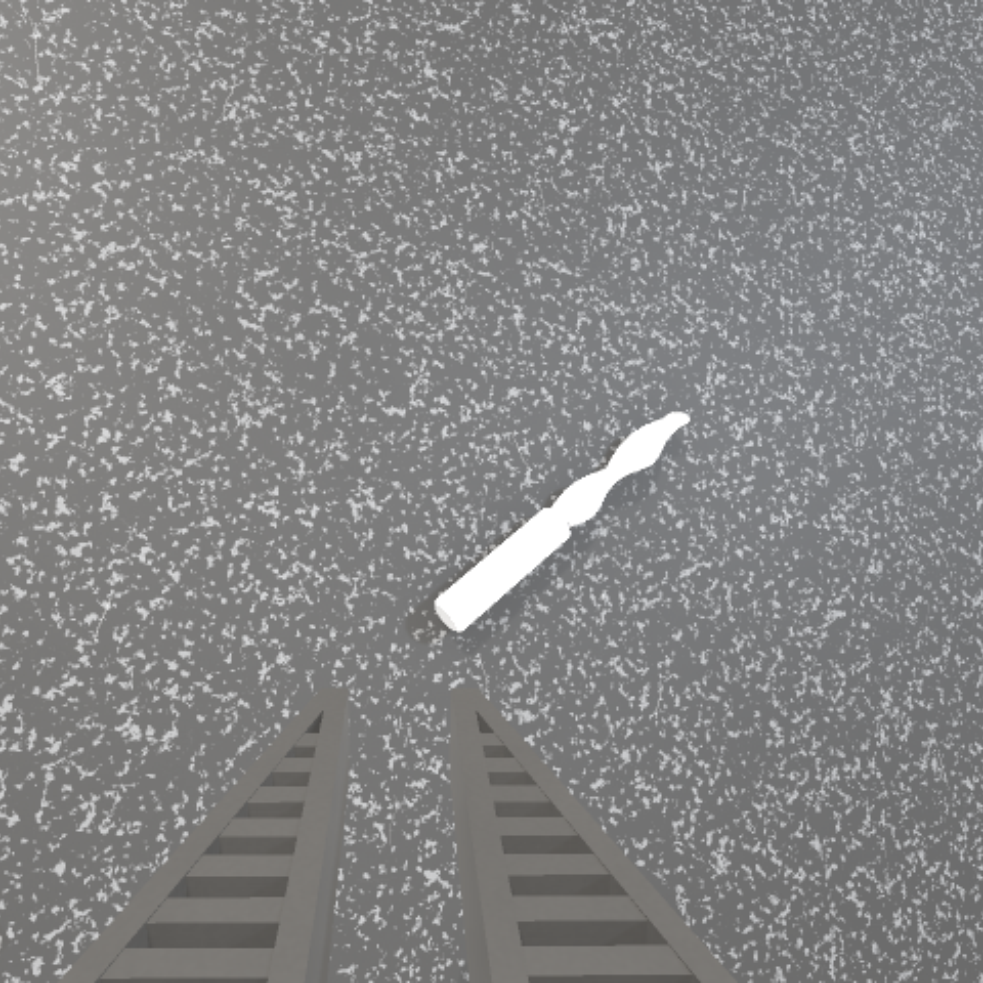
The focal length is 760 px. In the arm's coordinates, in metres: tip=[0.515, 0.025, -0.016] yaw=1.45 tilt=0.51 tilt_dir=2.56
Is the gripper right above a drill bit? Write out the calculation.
Drill bit: pixel (549, 527)
Going straight down, the gripper lands at: (322, 701)
Gap right in the picture ≈ 0.060 m
Gap up in the picture ≈ 0.046 m
Picture right, in the arm's axes = (cos(yaw), sin(yaw)) = (cos(1.45), sin(1.45)) = (0.121, 0.993)
Picture up, in the arm's axes = (-sin(yaw), cos(yaw)) = (-0.993, 0.121)
Move = gap right × picture right + gap up × picture up = 0.060 × (0.121, 0.993) + 0.046 × (-0.993, 0.121) = (-0.038, 0.065) m
Goal = tip + move = (0.515, 0.025) + (-0.038, 0.065) = (0.477, 0.090) m
Distance to move = √((-0.038)² + 0.065²) = 0.075 m
Lined up (within 0.02 m)? 0.075 ≥ 0.02, so no
